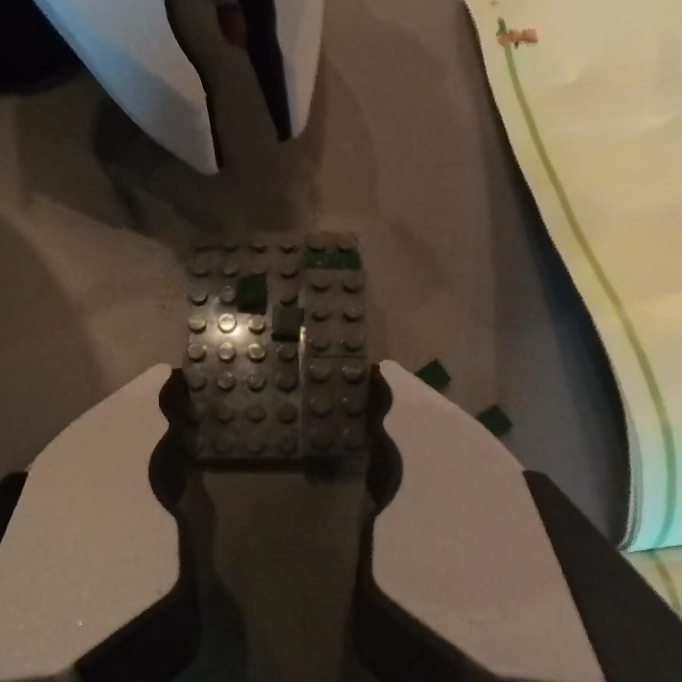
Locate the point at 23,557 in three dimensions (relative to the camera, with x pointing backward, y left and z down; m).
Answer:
(-0.068, 0.045, 0.031)

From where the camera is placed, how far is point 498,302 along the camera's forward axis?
0.171 m

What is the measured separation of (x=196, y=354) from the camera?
0.144 meters

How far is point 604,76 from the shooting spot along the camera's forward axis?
201 mm

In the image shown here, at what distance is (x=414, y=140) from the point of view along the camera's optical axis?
188 millimetres

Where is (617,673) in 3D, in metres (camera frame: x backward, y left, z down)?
(-0.063, -0.032, 0.039)

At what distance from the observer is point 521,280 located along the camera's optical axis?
0.575ft

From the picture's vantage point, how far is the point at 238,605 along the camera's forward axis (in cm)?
13.1

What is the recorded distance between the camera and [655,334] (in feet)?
0.494

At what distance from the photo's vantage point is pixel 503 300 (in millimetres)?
172

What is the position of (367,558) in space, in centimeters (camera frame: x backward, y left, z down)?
(-7.5, -0.4, 3.1)

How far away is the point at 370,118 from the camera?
0.621 ft
